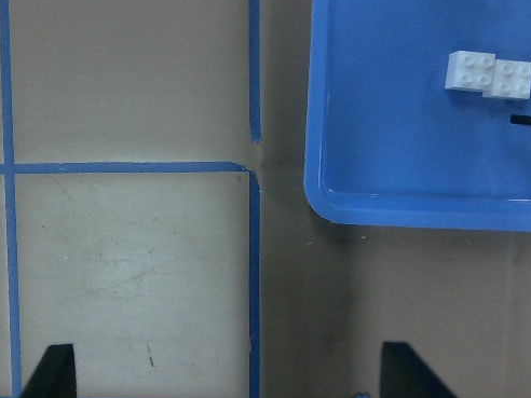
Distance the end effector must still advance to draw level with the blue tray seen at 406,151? 31.7cm ahead.
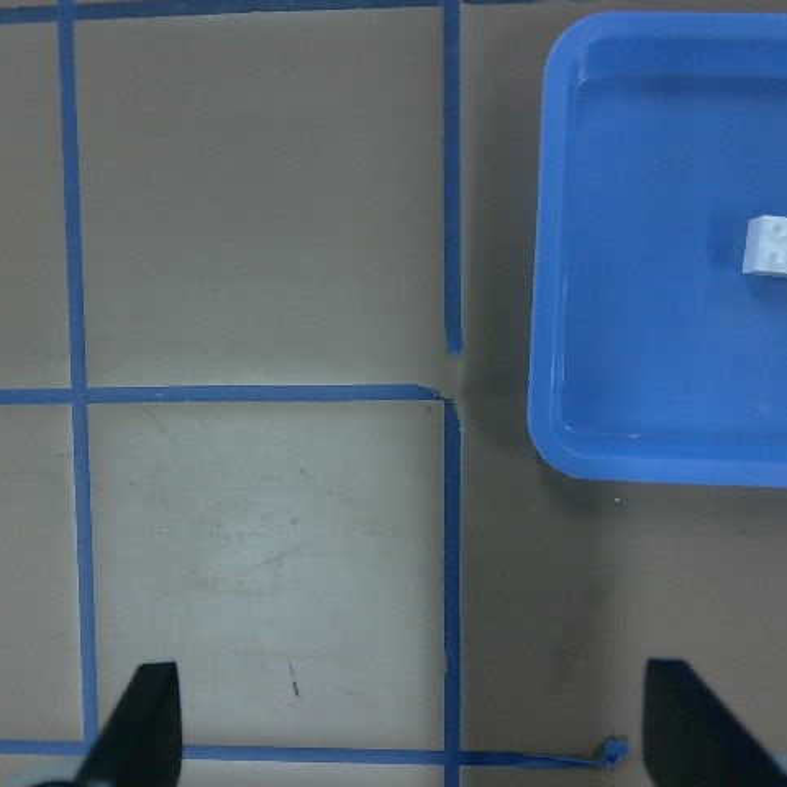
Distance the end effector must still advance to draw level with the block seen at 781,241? 29.5cm ahead.
